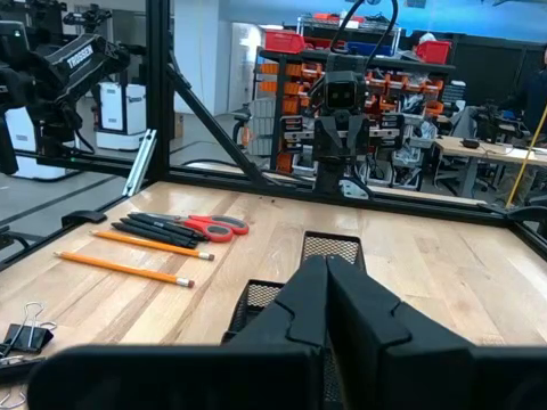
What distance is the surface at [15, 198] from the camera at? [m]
~2.734 metres
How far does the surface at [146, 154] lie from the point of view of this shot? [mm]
~704 millimetres
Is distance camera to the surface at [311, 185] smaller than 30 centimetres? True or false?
False
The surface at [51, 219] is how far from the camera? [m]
~2.508 metres
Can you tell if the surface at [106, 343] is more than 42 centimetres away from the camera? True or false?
False
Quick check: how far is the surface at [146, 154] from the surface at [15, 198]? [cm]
~261.4 centimetres
